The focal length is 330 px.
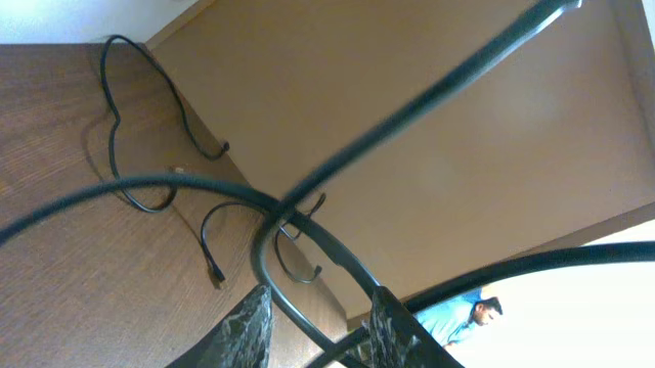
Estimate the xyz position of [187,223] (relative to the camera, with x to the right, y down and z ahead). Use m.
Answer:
(-0.215, 0.059, 0.508)

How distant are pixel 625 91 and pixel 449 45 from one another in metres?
0.358

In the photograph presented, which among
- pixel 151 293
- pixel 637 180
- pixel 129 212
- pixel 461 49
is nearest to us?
pixel 151 293

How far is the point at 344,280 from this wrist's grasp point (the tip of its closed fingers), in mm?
810

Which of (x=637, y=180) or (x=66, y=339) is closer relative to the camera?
(x=66, y=339)

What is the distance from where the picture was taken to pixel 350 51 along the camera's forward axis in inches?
25.97

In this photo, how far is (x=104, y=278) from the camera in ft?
1.134

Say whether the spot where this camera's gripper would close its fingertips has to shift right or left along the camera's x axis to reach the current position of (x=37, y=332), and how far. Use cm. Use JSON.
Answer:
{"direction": "left", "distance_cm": 24.0}

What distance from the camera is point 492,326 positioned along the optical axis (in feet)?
8.833

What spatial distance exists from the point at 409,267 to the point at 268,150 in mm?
455

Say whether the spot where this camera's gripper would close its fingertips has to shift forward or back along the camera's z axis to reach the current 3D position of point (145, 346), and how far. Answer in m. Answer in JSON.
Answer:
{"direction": "forward", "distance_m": 0.254}

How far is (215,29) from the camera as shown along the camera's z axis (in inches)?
26.02

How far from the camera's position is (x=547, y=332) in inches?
104.14

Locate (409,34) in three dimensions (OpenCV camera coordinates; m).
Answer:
(0.158, -0.291, 0.639)

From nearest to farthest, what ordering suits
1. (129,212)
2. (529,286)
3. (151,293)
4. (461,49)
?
(151,293) → (129,212) → (461,49) → (529,286)

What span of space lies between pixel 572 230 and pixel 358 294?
1.765ft

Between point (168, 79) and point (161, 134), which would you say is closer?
point (161, 134)

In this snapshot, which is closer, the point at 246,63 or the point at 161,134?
the point at 161,134

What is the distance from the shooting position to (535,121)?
679 mm

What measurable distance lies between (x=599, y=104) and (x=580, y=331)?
276.1 centimetres

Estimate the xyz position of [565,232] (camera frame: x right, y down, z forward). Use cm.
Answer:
(55.5, 11.2, 77.1)

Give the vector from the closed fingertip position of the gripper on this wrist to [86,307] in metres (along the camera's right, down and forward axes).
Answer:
(-0.231, 0.084, 0.221)

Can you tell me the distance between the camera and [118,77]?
0.530 m

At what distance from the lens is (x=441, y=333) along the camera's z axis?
8.978 feet

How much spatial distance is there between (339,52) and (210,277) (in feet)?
1.570

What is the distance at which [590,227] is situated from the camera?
0.760m

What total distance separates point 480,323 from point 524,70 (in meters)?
2.605
